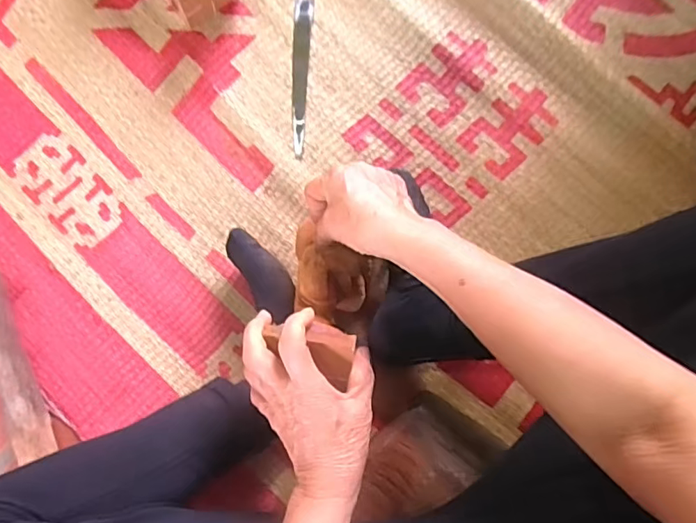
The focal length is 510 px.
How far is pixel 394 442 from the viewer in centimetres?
52.6

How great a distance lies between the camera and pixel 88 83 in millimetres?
596

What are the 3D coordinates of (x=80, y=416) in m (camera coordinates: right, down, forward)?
(-0.316, 0.183, 0.582)

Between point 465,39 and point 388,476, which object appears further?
point 465,39

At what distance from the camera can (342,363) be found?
0.414 metres

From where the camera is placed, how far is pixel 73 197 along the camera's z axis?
586 millimetres

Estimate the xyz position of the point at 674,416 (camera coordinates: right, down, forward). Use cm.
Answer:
(17.0, 8.1, 27.6)

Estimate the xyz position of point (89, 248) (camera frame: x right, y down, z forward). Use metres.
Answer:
(-0.307, -0.016, 0.589)

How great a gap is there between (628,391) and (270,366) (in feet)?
0.782

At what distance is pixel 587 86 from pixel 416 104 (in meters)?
0.187

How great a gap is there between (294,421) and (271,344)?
0.205 ft

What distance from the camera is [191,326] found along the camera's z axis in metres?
0.593

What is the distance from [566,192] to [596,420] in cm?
35.1

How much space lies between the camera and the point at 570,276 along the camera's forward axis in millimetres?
431

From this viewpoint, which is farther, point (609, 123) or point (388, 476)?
point (609, 123)

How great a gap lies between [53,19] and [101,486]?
53.3cm

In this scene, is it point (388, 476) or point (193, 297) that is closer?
point (388, 476)

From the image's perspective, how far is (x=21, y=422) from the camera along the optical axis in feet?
1.811

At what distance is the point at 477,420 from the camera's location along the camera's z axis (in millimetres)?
587

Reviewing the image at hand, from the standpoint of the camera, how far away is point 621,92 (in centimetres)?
59.2

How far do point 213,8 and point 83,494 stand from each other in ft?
1.692
